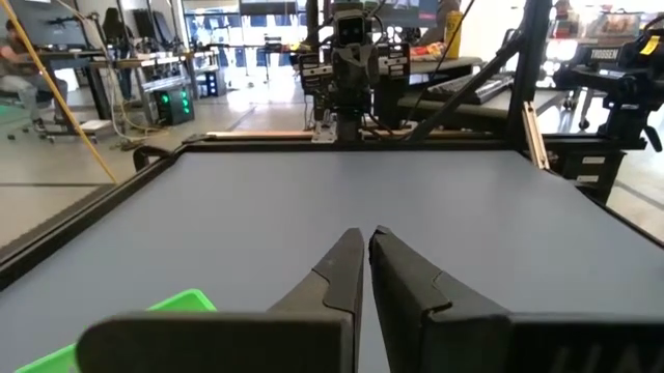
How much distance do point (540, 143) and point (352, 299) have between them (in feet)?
2.403

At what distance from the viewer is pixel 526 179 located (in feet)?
1.911

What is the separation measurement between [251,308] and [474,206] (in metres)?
0.347

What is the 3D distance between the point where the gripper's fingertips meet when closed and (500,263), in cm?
32.4

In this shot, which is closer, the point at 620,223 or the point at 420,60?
the point at 620,223

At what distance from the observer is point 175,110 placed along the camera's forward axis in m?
4.835

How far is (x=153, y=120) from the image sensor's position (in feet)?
15.554

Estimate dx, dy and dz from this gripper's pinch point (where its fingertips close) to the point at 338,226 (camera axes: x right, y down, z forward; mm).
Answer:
(-5, 30, 343)

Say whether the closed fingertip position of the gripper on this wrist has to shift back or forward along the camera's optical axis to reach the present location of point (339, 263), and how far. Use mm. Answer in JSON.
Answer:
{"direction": "back", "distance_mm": 31}

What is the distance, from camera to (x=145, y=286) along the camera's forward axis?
13.78 inches

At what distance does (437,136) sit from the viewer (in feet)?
2.556

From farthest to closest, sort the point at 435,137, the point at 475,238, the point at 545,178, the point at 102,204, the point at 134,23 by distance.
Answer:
1. the point at 134,23
2. the point at 435,137
3. the point at 545,178
4. the point at 102,204
5. the point at 475,238

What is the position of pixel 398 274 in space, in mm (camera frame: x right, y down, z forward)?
(14, 18, 73)

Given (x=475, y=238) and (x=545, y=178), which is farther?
(x=545, y=178)

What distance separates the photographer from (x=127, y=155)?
11.702 feet

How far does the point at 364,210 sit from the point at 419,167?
209 mm

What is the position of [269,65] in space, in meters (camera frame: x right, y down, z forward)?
(-1.003, -1.900, 5.130)

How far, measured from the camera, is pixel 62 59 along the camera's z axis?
3.964 m

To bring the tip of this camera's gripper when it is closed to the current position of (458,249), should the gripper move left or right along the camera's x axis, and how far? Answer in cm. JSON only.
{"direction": "right", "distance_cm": 13.7}

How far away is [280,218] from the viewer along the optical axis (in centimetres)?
47.7

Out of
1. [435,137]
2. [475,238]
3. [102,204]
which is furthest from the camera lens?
[435,137]

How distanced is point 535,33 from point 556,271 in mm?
510

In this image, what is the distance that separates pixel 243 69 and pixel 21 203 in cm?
346.2

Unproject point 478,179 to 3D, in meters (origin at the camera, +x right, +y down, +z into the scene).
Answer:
(0.253, -0.018, 0.588)

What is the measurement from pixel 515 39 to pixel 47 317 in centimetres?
82.4

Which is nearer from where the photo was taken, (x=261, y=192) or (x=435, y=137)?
(x=261, y=192)

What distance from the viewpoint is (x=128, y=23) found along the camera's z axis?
4.455 meters
